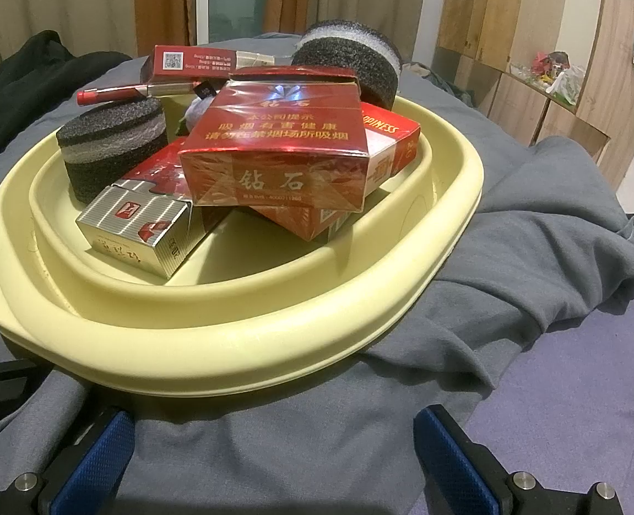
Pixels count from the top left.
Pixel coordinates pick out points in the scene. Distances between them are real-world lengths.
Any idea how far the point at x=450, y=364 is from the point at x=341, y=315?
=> around 53 millimeters
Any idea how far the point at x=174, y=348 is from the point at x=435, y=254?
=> around 86 millimeters
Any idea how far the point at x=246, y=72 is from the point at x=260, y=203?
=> around 75 millimeters
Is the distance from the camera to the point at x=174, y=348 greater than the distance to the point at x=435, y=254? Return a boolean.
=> false
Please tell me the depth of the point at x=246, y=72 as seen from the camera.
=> around 137 millimeters
